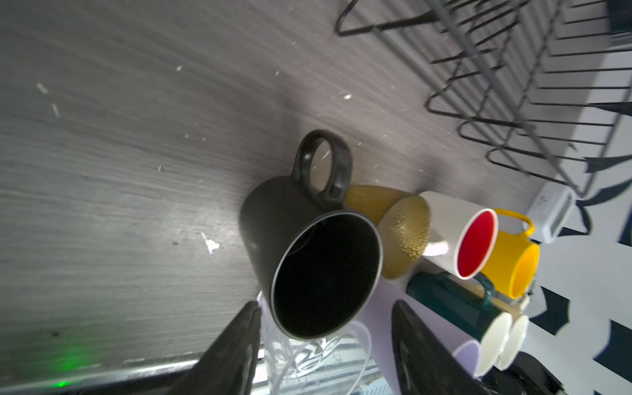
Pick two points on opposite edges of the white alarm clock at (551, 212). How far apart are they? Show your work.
Physical size ≈ 8.5 cm
Endpoints: (533, 202), (565, 220)
Size in the image = √((565 − 533)² + (220 − 202)²) = 37 px
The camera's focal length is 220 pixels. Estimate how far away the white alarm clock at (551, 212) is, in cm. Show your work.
Depth = focal length × physical size ÷ size in the image = 220 × 8.5 ÷ 37 = 50.5 cm
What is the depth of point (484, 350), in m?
0.265
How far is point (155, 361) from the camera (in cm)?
18.7
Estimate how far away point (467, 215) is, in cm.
24.2
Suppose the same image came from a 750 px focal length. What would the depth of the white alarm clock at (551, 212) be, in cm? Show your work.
Depth = focal length × physical size ÷ size in the image = 750 × 8.5 ÷ 37 = 172.3 cm
